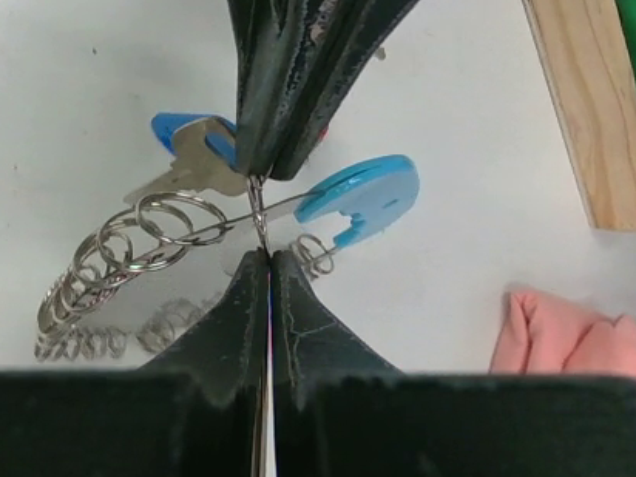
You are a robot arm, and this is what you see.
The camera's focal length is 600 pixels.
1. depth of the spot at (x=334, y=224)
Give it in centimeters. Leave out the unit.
32.7
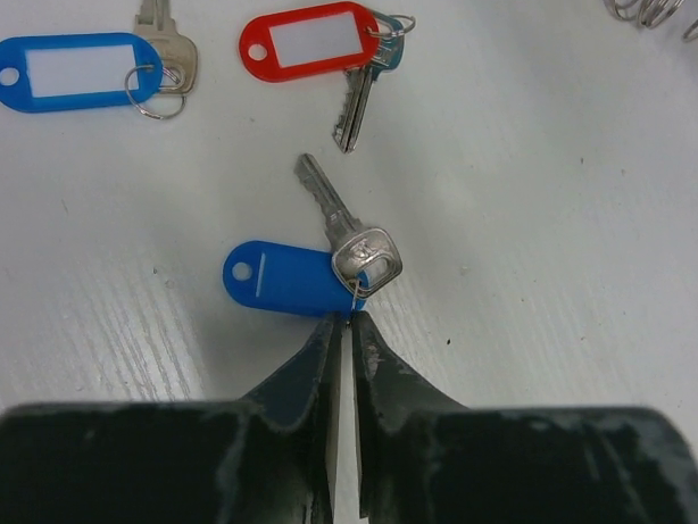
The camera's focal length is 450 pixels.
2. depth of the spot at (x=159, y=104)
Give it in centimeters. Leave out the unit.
13.9
